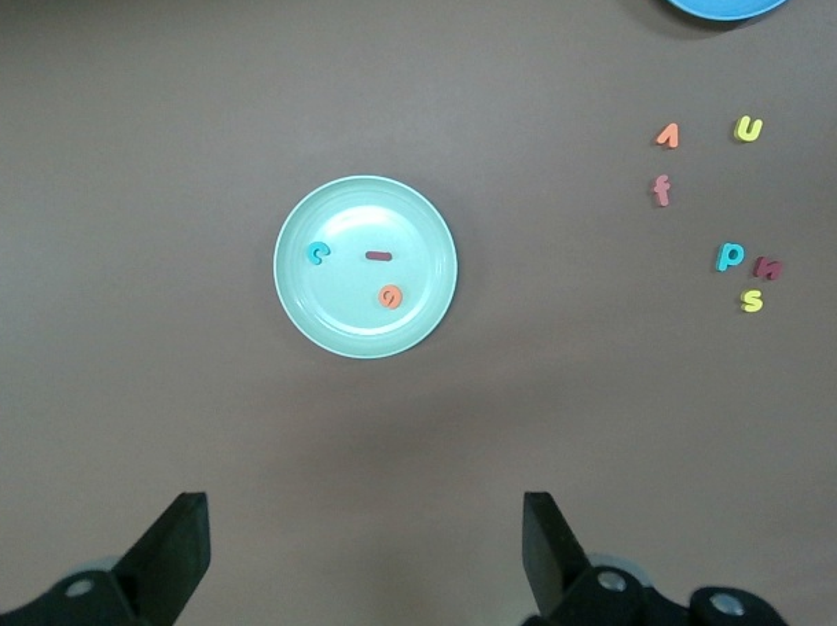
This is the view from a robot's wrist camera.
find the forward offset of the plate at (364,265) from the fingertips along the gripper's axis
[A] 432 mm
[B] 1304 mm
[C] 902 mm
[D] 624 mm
A
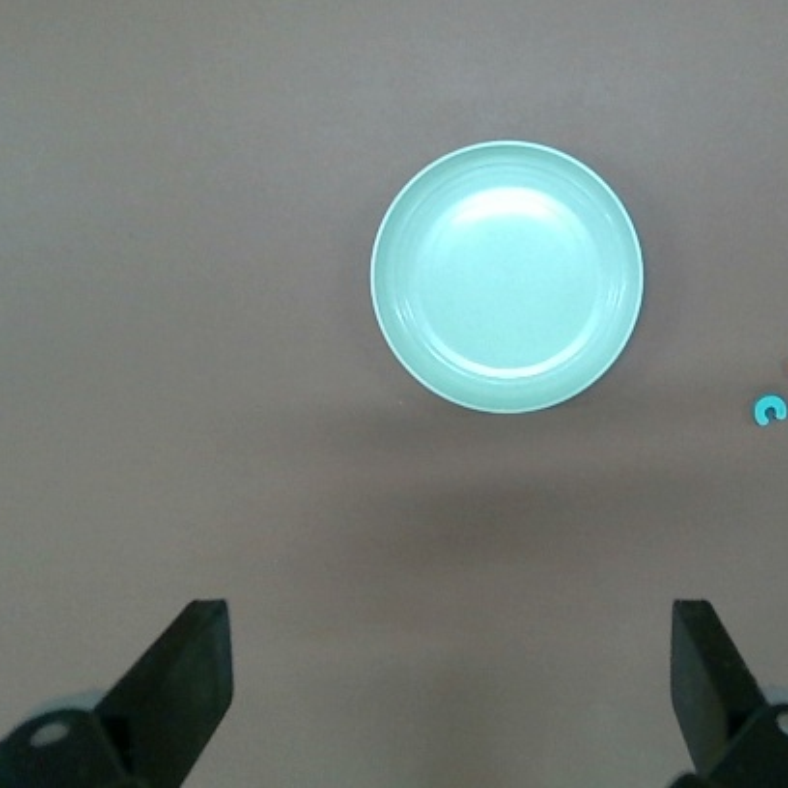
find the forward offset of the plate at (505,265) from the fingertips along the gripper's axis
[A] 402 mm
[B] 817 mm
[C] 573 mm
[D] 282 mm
A
